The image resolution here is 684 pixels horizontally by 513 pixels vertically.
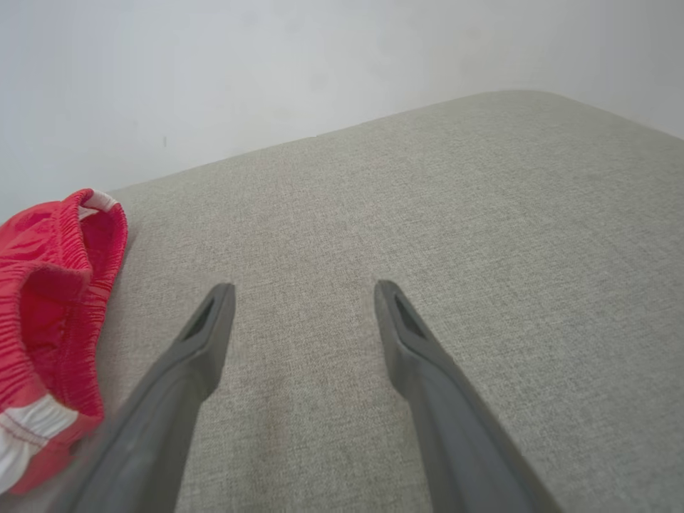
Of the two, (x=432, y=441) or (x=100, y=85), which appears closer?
(x=432, y=441)

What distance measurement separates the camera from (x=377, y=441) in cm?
12.4

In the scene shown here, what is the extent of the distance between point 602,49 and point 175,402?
76.9 cm

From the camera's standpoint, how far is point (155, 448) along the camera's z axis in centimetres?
5.7

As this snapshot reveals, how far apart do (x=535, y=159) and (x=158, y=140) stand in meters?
0.504

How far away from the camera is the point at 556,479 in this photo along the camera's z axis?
0.110m

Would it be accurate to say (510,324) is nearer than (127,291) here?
Yes

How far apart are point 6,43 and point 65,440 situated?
0.574 metres

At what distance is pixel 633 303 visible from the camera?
0.508 feet

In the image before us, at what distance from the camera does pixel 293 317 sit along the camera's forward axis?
0.560ft

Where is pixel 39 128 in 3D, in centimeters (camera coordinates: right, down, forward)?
(-44.0, -18.8, 48.1)

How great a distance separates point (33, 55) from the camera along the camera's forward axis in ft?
1.437

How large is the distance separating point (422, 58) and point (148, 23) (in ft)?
1.252

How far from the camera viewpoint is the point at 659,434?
0.115 m

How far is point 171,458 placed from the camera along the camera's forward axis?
0.061 m

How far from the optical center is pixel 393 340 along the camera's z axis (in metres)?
0.090

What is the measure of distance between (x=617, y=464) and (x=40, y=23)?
0.678 metres

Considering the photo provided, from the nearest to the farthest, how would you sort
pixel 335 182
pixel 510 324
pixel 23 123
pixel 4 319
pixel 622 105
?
1. pixel 4 319
2. pixel 510 324
3. pixel 335 182
4. pixel 23 123
5. pixel 622 105

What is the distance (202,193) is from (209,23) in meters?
0.309

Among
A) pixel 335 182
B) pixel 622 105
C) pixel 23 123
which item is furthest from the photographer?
pixel 622 105

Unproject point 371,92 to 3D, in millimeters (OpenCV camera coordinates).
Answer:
(45, -249, 551)

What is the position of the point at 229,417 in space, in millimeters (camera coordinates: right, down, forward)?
(-46, 67, 136)

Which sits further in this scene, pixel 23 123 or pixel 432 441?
pixel 23 123
